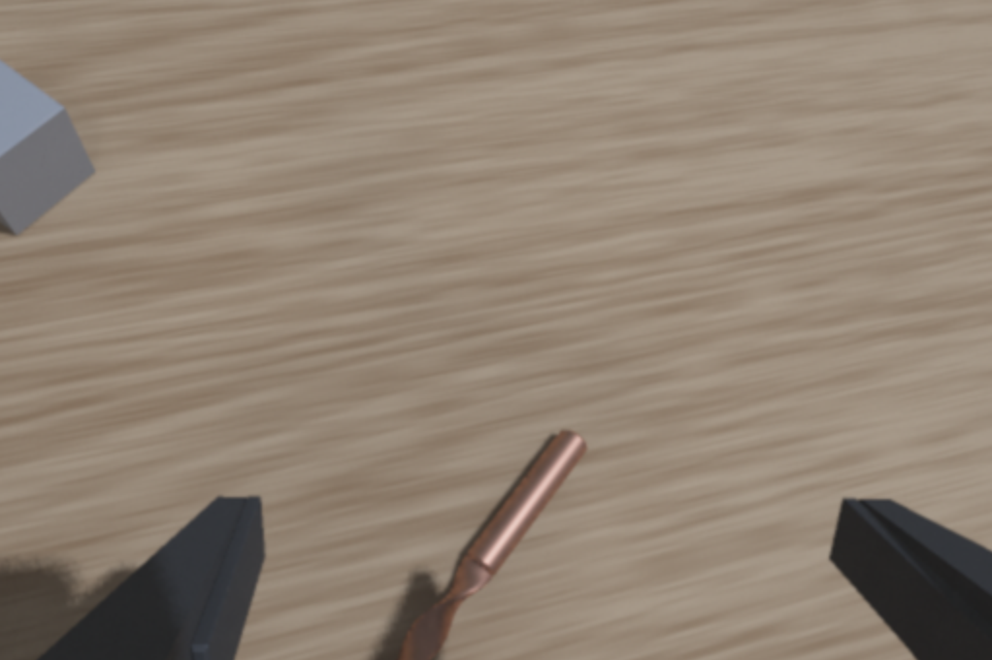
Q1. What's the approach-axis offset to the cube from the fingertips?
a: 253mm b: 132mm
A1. b: 132mm

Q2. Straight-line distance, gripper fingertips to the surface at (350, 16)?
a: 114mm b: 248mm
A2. b: 248mm

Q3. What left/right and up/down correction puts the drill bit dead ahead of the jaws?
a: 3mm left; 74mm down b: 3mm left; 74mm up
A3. a: 3mm left; 74mm down

